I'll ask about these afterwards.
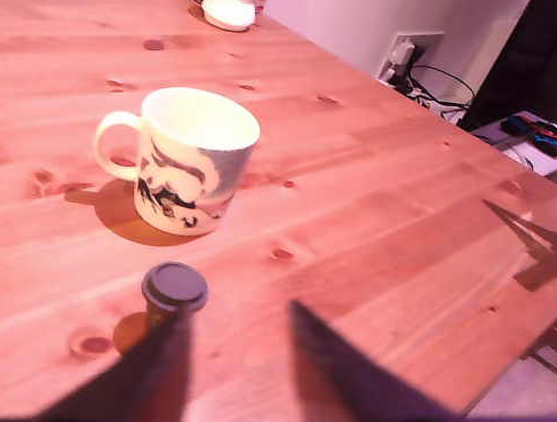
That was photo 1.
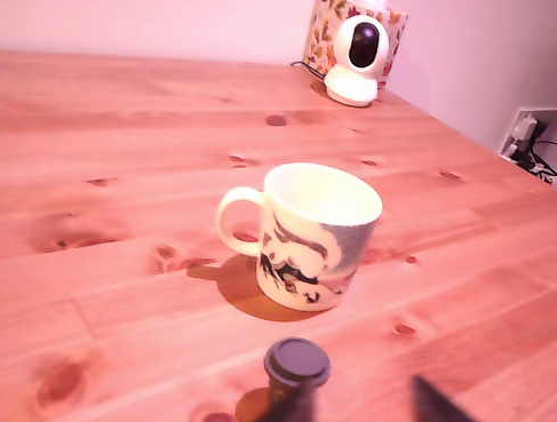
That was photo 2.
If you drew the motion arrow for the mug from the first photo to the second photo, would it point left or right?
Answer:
right
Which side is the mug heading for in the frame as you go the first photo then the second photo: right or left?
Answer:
right
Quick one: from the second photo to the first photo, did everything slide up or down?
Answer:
up
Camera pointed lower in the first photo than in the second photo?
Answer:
yes
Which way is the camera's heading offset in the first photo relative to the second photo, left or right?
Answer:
right
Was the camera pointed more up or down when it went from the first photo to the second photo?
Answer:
up
